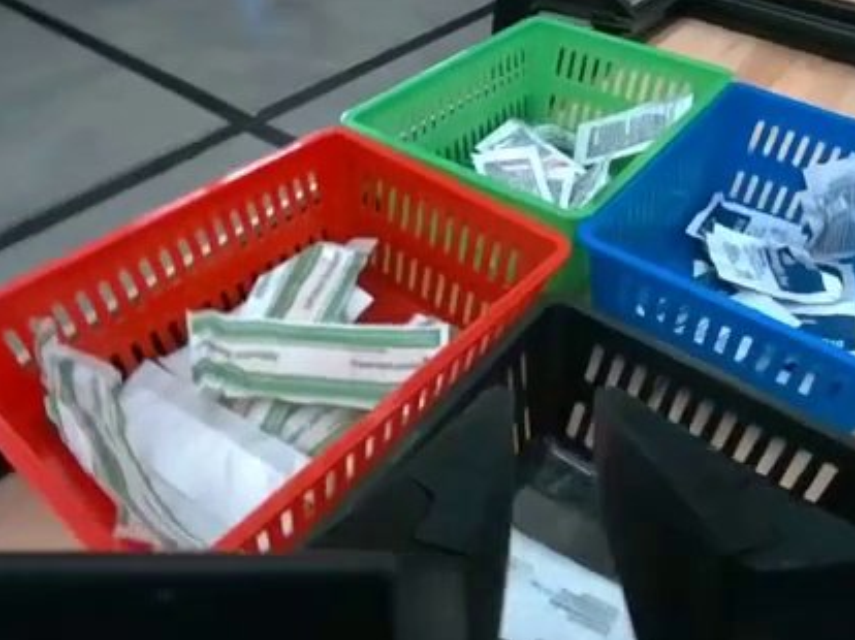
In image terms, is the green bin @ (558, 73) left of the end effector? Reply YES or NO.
NO

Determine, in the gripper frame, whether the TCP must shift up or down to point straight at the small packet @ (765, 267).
down

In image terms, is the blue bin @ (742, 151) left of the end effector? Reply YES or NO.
NO

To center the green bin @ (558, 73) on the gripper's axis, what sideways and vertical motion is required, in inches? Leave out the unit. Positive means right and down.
(0.9, -2.0)

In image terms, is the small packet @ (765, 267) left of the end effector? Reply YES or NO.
NO

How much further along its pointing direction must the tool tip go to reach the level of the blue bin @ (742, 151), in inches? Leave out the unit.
8.9

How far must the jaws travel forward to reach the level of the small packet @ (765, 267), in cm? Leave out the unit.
17.4

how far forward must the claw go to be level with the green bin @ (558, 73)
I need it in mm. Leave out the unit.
283

